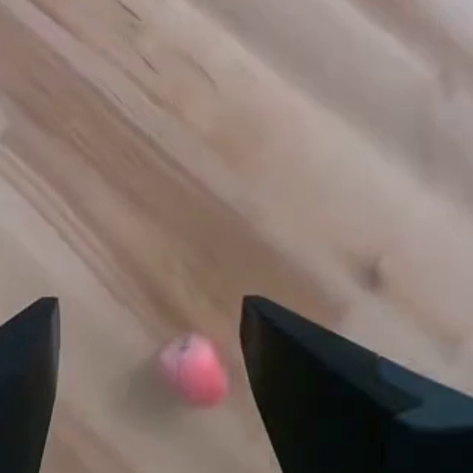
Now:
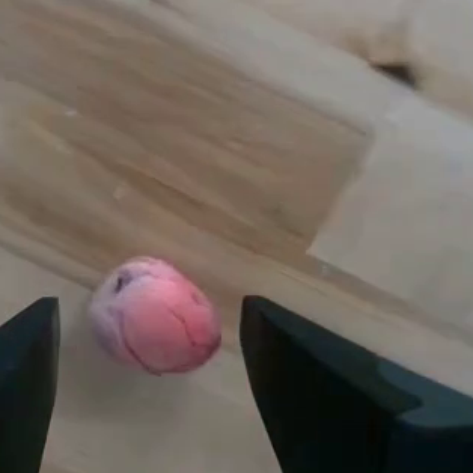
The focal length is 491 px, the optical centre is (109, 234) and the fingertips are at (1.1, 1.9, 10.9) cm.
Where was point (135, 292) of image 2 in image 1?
[193, 352]
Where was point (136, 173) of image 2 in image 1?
[215, 296]
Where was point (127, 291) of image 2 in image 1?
[189, 351]
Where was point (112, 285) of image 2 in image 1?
[177, 345]
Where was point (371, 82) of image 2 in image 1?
[349, 282]
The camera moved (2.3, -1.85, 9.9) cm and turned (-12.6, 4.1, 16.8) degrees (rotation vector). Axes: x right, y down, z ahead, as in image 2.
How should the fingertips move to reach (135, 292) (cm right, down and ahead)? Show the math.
Match in image 1: (193, 352)
Lens distortion: small
Corrected for the turn = (193, 352) rotated by (12.6, -4.1, -16.8) degrees = (170, 220)
Parallax in y = 220 - 292 = -72 px
Pixels from centre = 220 - 234 = -14 px
Depth = (focal length * move down - pixels from centre * move ahead) / parallax = (491 * (-1.85) - (-14) * 9.9) / (-72) = (-908.35 - (-138.6)) / (-72) = -769.75 / (-72) = 10.7 cm
Right of the camera = (x - centre x) * depth / focal length = (135 - 109) * 10.7 / 491 = 0.6 cm
Down from the camera = (y - centre y) * depth / focal length = (292 - 234) * 10.7 / 491 = 1.3 cm
From the fingertips = (right, down, depth) - fingertips = (0.6, 1.3, 10.7) - (1.1, 1.9, 10.9) = (-0.5, -0.6, -0.2) cm
Would the fingertips close on that exact spot? yes
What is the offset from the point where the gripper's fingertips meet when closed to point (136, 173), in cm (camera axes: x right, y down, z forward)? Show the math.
Match in image 1: (215, 296)
Lens distortion: small
Corrected for the turn = (215, 296) rotated by (12.6, -4.1, -16.8) degrees = (177, 161)
Parallax in x = 177 - 136 = 41 px
Pixels from centre = 177 - 109 = 68 px
Depth = (focal length * move right - pixels from centre * move ahead) / parallax = (491 * 2.3 - 68 * 9.9) / 41 = (1129.3 - 673.2) / 41 = 456.1 / 41 = 11.1 cm
Right of the camera = (x - centre x) * depth / focal length = (136 - 109) * 11.1 / 491 = 0.6 cm
Down from the camera = (y - centre y) * depth / focal length = (173 - 234) * 11.1 / 491 = -1.4 cm
From the fingertips = (right, down, depth) - fingertips = (0.6, -1.4, 11.1) - (1.1, 1.9, 10.9) = (-0.5, -3.3, 0.2) cm
Would the fingertips close on that exact spot? no
